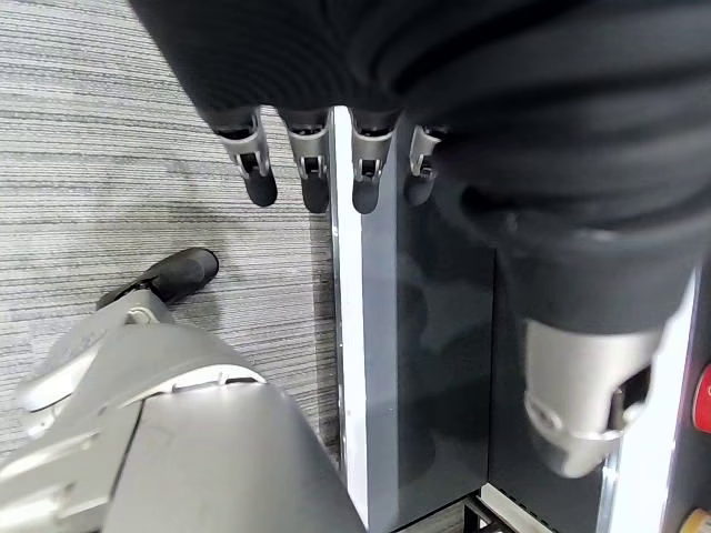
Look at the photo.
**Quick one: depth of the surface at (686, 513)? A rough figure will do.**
around 12 in

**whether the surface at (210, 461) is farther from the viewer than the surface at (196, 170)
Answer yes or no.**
no

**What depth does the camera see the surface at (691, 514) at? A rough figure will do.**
around 13 in

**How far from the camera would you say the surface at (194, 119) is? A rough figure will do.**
around 21 in

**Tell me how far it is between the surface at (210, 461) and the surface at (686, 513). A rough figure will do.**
around 17 in

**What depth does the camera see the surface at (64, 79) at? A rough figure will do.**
around 19 in

